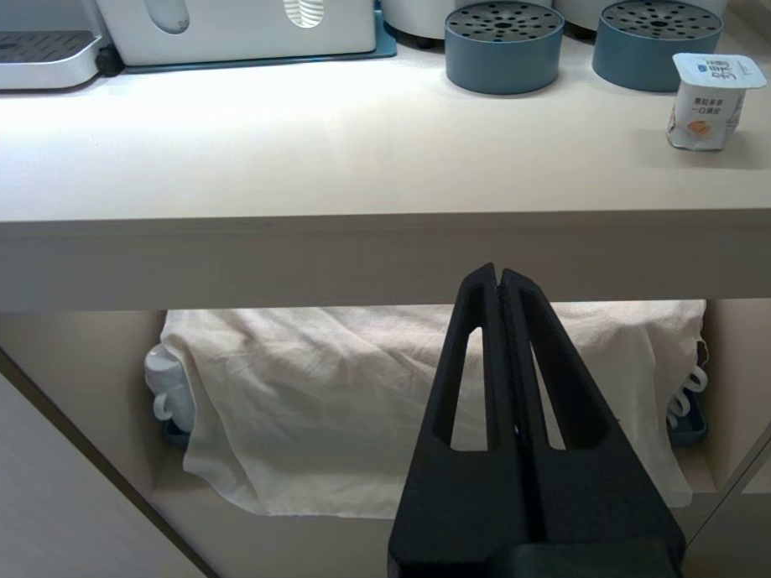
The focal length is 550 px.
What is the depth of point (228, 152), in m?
0.47
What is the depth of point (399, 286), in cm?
45.3
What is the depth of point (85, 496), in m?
0.72
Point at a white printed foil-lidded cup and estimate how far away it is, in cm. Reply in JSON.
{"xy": [721, 76], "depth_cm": 41.9}
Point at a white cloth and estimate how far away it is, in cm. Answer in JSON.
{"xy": [310, 376], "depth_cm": 74.3}
